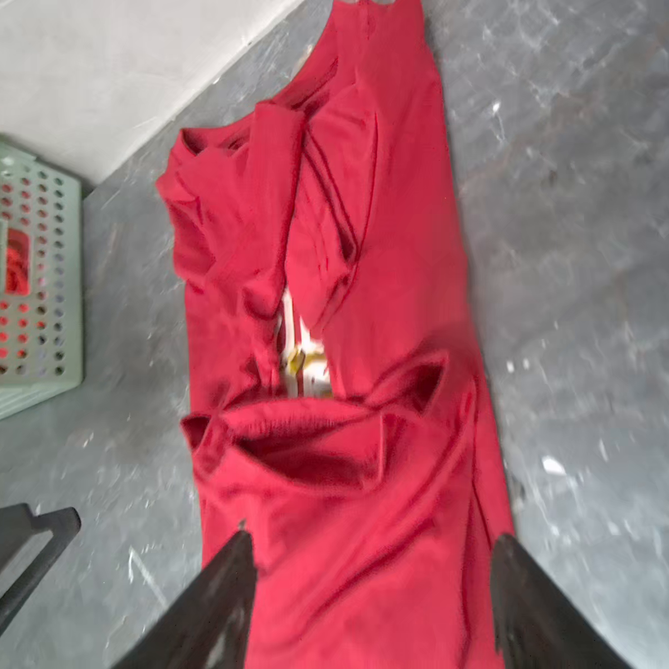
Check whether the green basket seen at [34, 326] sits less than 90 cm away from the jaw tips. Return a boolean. True
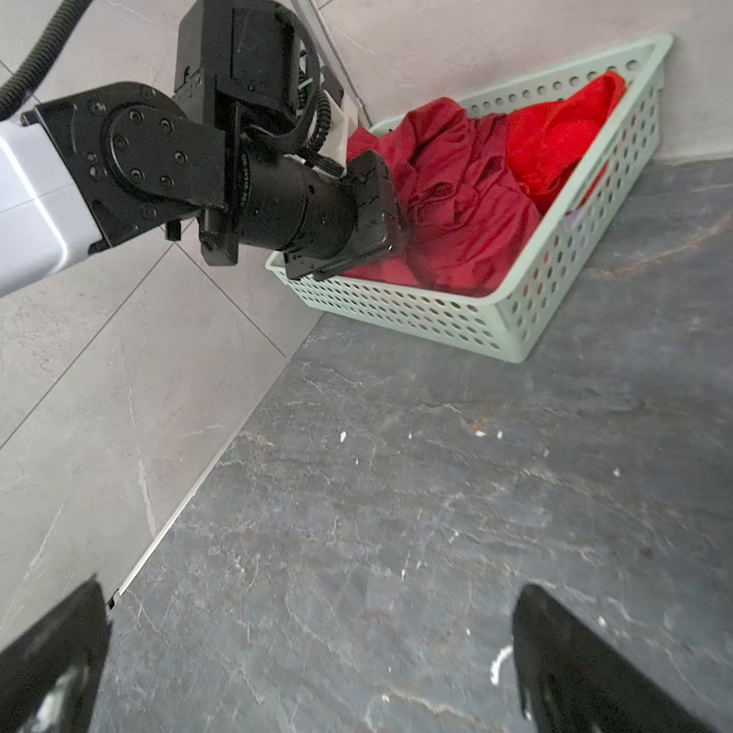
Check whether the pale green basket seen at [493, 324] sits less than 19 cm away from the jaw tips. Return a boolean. False
